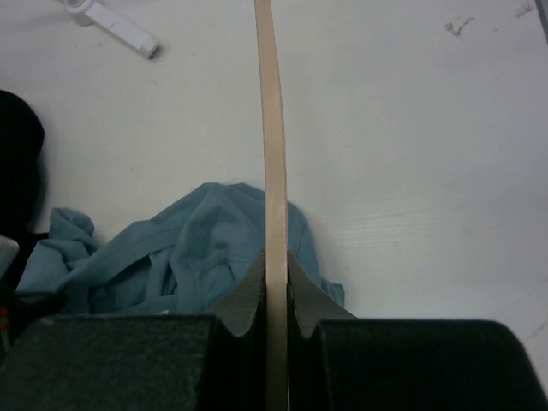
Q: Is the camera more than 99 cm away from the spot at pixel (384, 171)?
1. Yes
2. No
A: 2. No
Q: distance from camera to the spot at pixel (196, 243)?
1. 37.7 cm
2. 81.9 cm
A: 1. 37.7 cm
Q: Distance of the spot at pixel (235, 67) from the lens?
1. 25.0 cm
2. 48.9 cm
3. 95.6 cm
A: 2. 48.9 cm
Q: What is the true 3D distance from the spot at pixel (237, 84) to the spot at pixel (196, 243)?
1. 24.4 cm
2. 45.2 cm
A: 1. 24.4 cm
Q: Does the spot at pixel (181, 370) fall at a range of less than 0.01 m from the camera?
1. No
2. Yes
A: 1. No
